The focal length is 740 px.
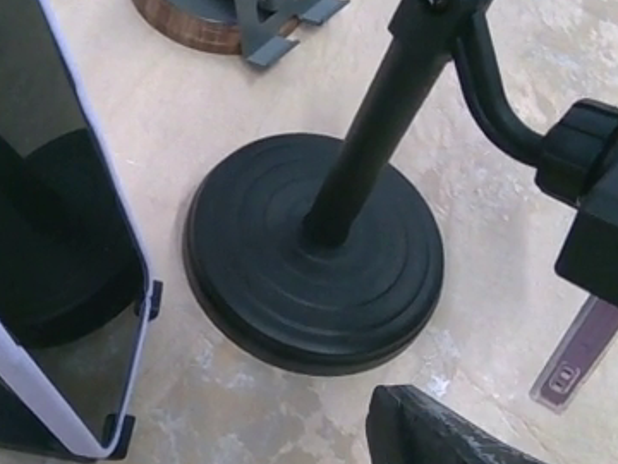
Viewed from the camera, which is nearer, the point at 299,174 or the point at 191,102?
the point at 299,174

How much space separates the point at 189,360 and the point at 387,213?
0.106m

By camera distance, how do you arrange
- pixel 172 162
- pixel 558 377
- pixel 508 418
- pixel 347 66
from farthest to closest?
1. pixel 347 66
2. pixel 172 162
3. pixel 508 418
4. pixel 558 377

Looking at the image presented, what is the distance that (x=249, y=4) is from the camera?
354 millimetres

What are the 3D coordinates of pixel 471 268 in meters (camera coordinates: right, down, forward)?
(0.072, 0.017, 0.343)

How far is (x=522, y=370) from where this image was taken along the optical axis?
1.057 ft

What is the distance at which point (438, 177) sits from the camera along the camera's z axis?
36.7cm

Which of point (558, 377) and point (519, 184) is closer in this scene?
point (558, 377)

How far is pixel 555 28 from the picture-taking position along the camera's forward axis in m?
0.449

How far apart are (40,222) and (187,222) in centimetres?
13.5

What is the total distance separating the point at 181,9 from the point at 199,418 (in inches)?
8.09

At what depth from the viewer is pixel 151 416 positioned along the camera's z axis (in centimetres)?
26.9

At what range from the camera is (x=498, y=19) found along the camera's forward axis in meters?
0.441

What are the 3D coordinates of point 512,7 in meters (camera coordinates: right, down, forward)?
(0.115, -0.128, 0.449)

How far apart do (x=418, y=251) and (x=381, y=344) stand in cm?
4.7

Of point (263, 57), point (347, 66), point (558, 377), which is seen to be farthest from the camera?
point (347, 66)

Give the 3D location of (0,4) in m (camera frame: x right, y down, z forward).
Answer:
(-0.064, -0.047, 0.150)

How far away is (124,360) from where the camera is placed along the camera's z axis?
9.71 inches

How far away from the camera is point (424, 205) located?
1.102 ft

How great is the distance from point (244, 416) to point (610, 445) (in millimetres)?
153

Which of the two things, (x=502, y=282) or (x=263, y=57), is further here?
(x=263, y=57)

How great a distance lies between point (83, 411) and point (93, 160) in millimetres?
73

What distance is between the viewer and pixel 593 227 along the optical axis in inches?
6.58
